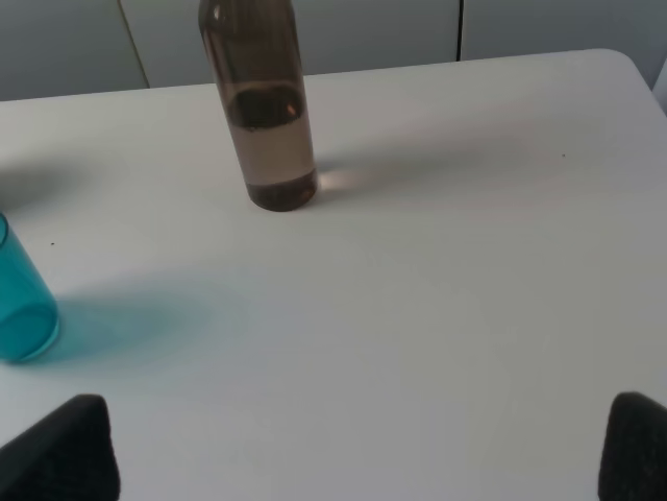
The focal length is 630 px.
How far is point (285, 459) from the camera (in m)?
0.390
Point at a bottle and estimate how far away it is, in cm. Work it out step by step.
Position in the image: (248, 36)
Opposite edges: (224, 108), (305, 96)
Size in pixels = sqrt((305 - 224)^2 + (108 - 96)^2) = 82 px
Physical size: about 5.8 cm
Distance from the camera = focal length * physical size / size in pixels = 630 * 5.8 / 82 = 44.6 cm
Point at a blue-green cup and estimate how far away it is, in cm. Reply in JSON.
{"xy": [17, 289], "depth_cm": 38.9}
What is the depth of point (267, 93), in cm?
44.0
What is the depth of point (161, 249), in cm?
51.5
